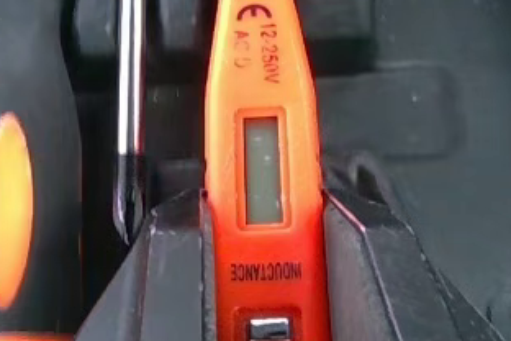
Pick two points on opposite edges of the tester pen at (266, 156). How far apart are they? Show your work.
Physical span ≈ 1.6 cm
Endpoints: (204, 159), (317, 155)
Apparent span = sqrt((317 - 204)^2 + (159 - 155)^2) = 113 px
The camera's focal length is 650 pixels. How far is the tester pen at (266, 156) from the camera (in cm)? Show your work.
Depth = focal length * physical span / apparent span = 650 * 1.6 / 113 = 9.2 cm
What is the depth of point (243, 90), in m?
0.097
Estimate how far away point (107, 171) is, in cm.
11.6
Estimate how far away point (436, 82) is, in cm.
12.5
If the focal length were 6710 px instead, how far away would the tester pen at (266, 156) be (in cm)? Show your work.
Depth = focal length * physical span / apparent span = 6710 * 1.6 / 113 = 95.0 cm
